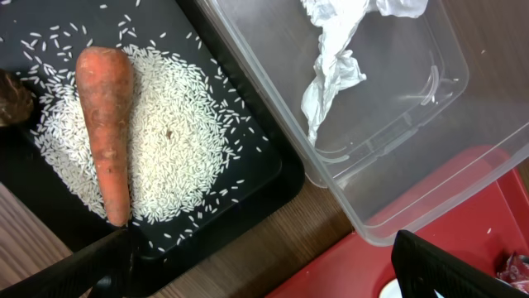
(1) Is it the red serving tray at (350,272) or the white tissue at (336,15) that is closer to the gripper's fingertips? Format: JSON
Solution: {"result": "white tissue"}
(2) I'm trying to figure out which is closer to the gripper's fingertips, the carrot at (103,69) or the black tray at (28,177). Which is it? Format: JSON
Solution: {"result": "carrot"}
